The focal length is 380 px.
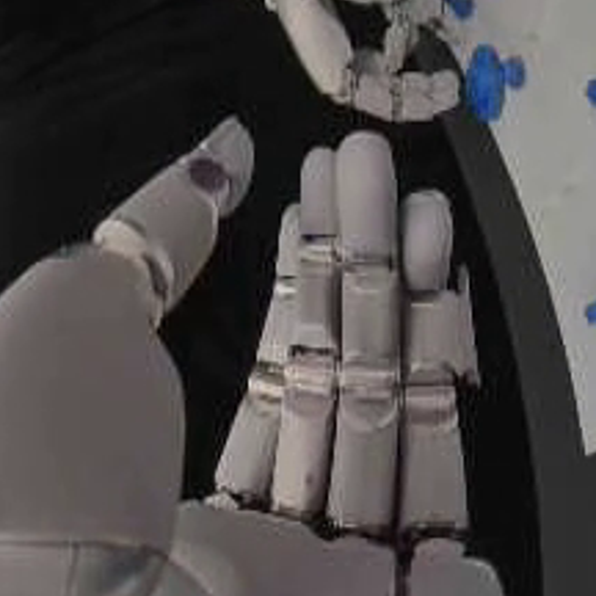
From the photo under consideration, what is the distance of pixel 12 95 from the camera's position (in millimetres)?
1116

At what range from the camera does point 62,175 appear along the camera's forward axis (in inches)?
34.06

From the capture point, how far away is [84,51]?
1.068m

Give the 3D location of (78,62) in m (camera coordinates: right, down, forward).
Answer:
(-0.730, -0.673, 1.051)

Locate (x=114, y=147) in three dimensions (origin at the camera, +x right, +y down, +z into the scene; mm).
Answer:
(-458, -314, 850)

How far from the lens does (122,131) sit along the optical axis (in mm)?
863

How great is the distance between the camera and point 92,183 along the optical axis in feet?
2.701

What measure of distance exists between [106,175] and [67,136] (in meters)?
0.258

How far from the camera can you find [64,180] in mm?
855

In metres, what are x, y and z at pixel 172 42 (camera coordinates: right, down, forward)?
(-0.337, -0.599, 0.950)

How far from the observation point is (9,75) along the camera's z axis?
1.139 meters

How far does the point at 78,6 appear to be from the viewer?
1029 mm

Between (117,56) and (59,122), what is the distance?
254mm

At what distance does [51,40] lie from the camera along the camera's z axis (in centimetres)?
107.7
